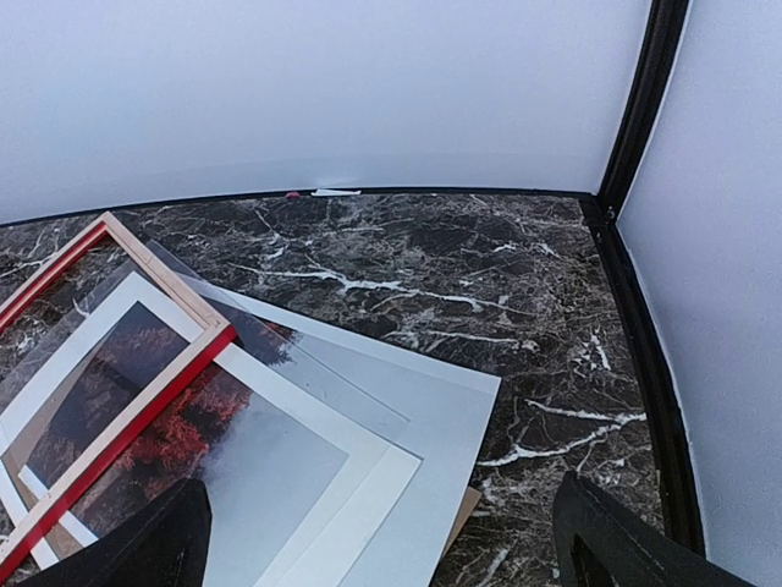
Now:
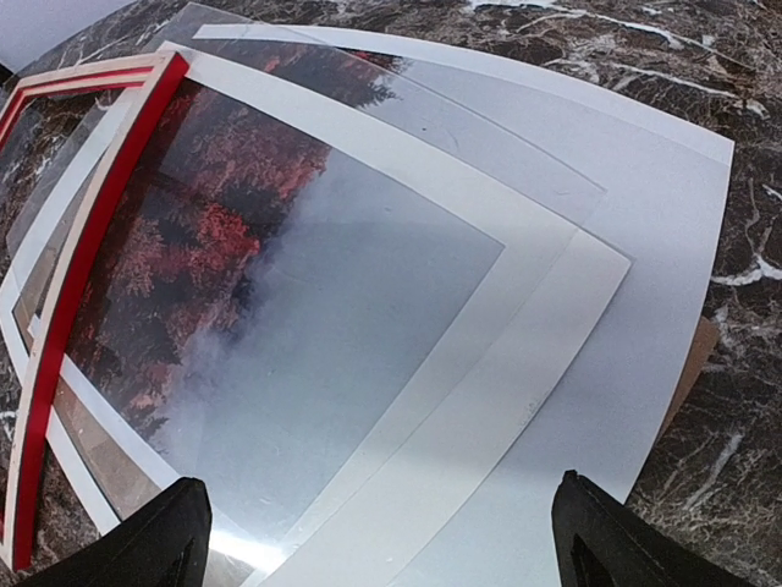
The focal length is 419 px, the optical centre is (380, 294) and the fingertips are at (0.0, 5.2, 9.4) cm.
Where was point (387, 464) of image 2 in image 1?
[287, 573]
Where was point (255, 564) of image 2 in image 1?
out of view
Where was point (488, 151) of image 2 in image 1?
[343, 399]
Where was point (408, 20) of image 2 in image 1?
[303, 297]
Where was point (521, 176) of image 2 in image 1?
[360, 415]
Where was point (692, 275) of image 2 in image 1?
[462, 464]
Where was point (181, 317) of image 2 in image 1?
[155, 486]
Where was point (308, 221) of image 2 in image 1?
[239, 436]
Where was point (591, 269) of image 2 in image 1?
[398, 465]
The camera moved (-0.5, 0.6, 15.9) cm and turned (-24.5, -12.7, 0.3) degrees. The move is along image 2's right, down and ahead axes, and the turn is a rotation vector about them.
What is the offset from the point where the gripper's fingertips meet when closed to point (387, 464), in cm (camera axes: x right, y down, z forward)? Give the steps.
Same point in image 1: (287, 573)
Lens distortion: too large to triangulate
Depth by eye ≈ 16.8 cm
Right of the camera ≈ 0.3 cm
Down from the camera ≈ 7.2 cm
Offset = (right, down, depth) − fingertips = (0.3, 7.2, 16.8) − (0.0, 5.2, 9.4) = (0.3, 2.0, 7.4) cm
Between the fingers? no
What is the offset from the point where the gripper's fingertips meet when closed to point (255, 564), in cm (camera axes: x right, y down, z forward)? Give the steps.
Same point in image 1: out of view, so can't triangulate
Depth by eye ≈ 17.1 cm
Right of the camera ≈ -6.1 cm
Down from the camera ≈ 13.3 cm
Offset = (right, down, depth) − fingertips = (-6.1, 13.3, 17.1) − (0.0, 5.2, 9.4) = (-6.1, 8.1, 7.7) cm
Between the fingers? no
